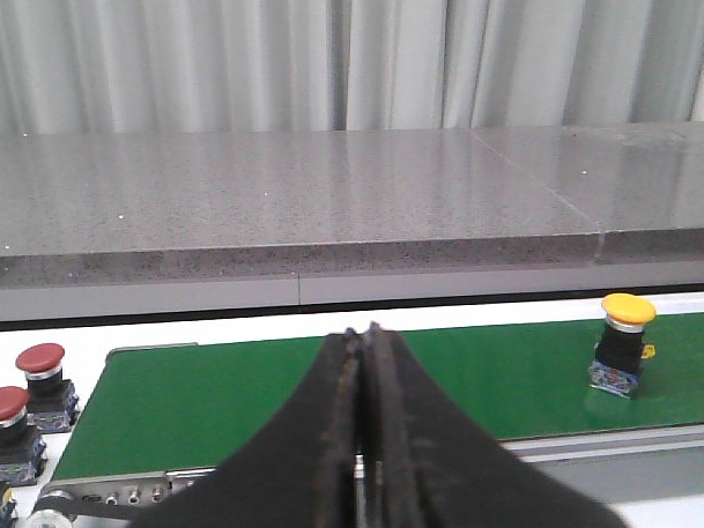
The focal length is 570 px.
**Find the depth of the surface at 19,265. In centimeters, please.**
64.1 cm

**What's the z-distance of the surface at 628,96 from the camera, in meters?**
1.287 m

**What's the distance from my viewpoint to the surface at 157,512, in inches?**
2.4 in

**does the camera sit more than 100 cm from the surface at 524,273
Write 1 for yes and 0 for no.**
0

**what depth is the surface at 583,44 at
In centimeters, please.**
124.7 cm

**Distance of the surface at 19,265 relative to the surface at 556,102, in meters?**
1.121 m

